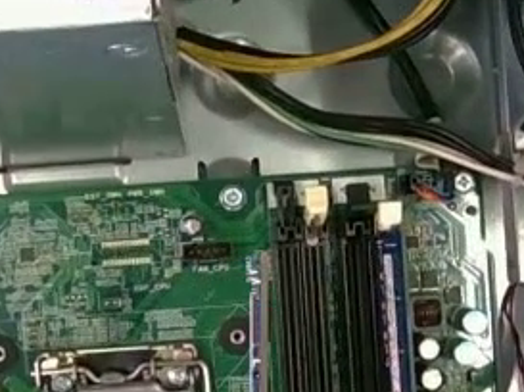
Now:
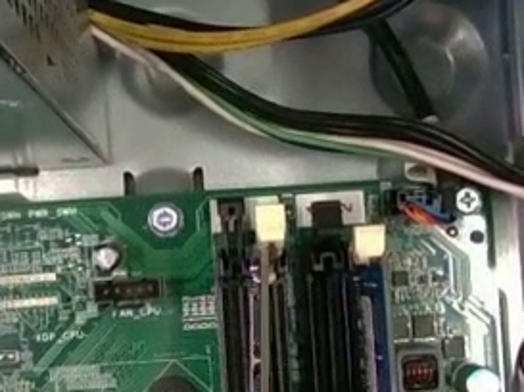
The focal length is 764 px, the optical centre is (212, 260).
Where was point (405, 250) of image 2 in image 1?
[416, 221]
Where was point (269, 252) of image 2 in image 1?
[313, 222]
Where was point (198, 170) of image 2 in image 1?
[255, 159]
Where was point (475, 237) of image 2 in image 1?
[469, 210]
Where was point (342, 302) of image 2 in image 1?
[368, 260]
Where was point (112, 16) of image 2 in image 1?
[195, 44]
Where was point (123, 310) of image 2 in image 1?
[201, 266]
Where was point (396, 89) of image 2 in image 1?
[408, 95]
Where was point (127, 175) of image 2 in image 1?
[200, 164]
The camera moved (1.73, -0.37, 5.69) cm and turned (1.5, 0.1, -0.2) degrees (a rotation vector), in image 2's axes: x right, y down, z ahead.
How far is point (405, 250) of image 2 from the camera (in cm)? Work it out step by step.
In image 1: (416, 221)
Lens distortion: small
With the camera's turn undone = (416, 221) rotated by (-1.5, -0.1, 0.2) degrees = (414, 242)
Shift in x = 414 − 405 = 9 px, too small to triangulate
Estimated depth ≈ 18.4 cm
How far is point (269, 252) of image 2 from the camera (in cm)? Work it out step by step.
In image 1: (313, 222)
Lens distortion: small
With the camera's turn undone = (313, 222) rotated by (-1.5, -0.1, 0.2) degrees = (312, 242)
Shift in x = 312 − 269 = 43 px
Pixels from centre = 312 − 212 = 100 px
Depth = (focal length × move right − pixels from centre × move ahead) ÷ shift = (764 × 1.73 − 100 × 5.69) ÷ 43 = (1321.72 − 569) ÷ 43 = 752.72 ÷ 43 = 17.5 cm
